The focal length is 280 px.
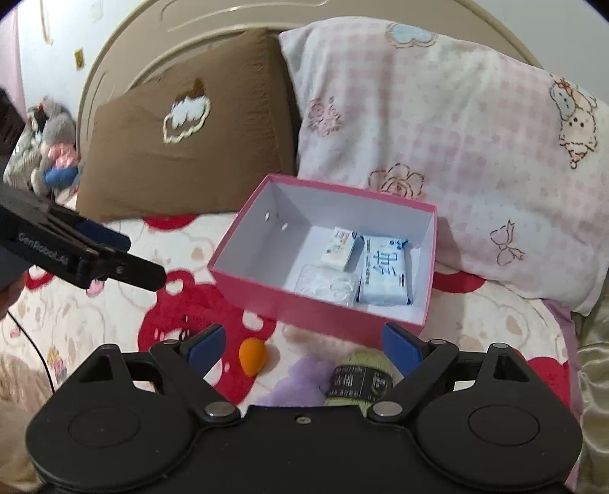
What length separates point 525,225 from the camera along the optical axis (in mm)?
343

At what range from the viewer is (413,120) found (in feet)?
1.199

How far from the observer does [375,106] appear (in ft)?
1.223

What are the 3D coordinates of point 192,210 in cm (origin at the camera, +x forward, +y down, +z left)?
(56.2, -11.2, 23.1)

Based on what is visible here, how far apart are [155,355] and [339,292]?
0.352 metres

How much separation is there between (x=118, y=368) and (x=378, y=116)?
1.438ft

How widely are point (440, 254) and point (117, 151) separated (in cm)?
73.6

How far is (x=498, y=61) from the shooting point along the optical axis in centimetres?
26.2

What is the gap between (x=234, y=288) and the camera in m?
0.378

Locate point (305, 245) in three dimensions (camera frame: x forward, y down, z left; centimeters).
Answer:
(50.3, -3.3, -0.4)

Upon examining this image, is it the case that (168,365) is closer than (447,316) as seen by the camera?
Yes

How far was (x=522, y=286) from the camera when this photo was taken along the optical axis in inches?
14.88

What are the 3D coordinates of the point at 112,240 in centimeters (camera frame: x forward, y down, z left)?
(20.1, -2.0, 16.0)

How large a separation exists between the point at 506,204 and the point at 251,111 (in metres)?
0.451

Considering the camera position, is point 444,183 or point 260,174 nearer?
point 444,183

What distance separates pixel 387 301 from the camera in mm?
415

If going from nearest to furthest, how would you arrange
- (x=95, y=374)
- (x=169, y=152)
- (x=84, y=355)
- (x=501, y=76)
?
(x=95, y=374)
(x=501, y=76)
(x=84, y=355)
(x=169, y=152)

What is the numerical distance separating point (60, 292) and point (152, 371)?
64.3 centimetres

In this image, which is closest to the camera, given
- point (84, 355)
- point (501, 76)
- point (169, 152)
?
point (501, 76)

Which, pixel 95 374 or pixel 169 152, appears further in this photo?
pixel 169 152

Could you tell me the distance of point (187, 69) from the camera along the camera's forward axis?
451 millimetres

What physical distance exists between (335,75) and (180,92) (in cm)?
32.3

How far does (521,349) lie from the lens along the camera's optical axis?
336 mm
